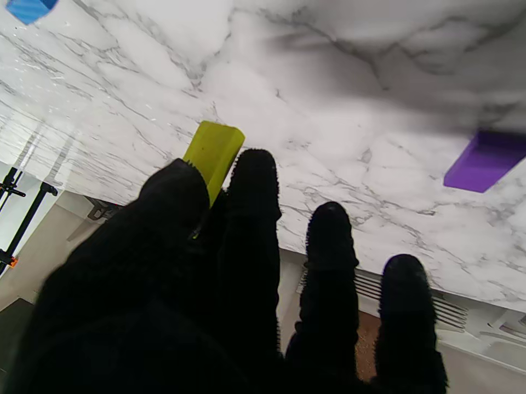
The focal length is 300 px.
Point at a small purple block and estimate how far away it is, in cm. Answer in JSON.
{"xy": [496, 149], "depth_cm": 12.6}
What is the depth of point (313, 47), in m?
0.12
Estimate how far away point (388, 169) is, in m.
0.18
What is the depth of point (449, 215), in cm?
20.9
